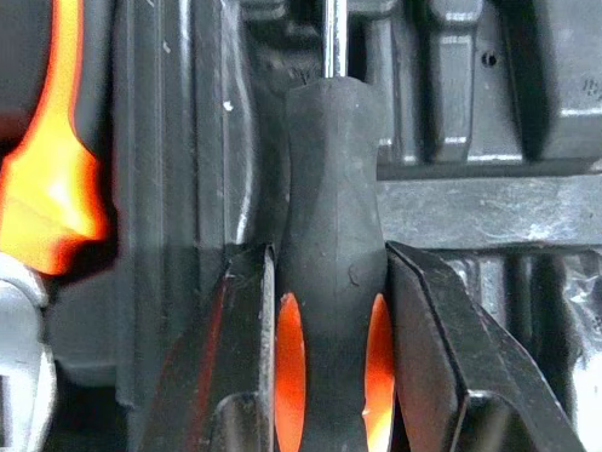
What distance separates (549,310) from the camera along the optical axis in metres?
0.100

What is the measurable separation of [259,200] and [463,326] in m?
0.048

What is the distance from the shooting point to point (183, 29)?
9.4cm

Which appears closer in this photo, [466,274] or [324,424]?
[324,424]

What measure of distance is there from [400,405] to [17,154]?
89 mm

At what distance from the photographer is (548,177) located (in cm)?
10.9

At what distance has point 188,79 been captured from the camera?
9.5 centimetres

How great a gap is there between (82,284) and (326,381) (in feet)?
0.173

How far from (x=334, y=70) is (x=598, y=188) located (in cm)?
6.6

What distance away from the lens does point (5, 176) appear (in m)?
0.099

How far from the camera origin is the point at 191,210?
9.3 centimetres

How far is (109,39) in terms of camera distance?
9.7 cm

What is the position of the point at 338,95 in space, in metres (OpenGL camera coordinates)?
(0.007, 0.023, -0.087)

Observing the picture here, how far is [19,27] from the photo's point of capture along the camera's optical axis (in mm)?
97

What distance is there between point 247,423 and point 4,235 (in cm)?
6.7

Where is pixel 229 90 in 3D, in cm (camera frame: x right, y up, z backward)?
(-1.4, 2.7, -9.7)

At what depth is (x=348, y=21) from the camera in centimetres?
10.0

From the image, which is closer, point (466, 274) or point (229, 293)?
point (229, 293)

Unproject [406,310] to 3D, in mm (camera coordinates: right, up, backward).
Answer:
(18, -14, -80)
